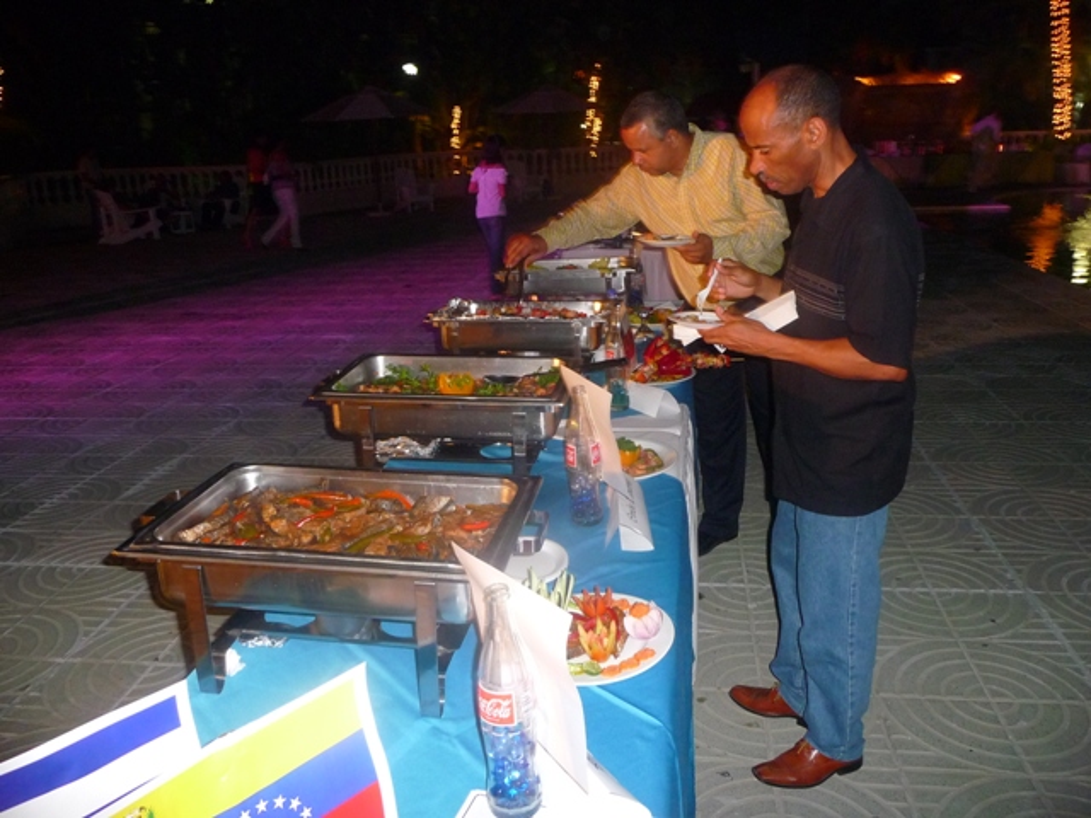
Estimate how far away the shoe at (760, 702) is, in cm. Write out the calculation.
Opposite edges: (729, 691), (799, 718)
Physical size across the line of sight ~ 20.5 cm
Apparent size = sqrt((799 - 729)**2 + (718 - 691)**2) = 75 px
Focal length ~ 880 px
Depth = focal length * physical size / apparent size = 880 * 20.5 / 75 = 240.5 cm
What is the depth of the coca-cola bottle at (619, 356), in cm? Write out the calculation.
Opposite edges: (619, 302), (622, 411)
Physical size across the line of sight ~ 31.6 cm
Apparent size = sqrt((622 - 619)**2 + (411 - 302)**2) = 109 px
Depth = focal length * physical size / apparent size = 880 * 31.6 / 109 = 255.1 cm
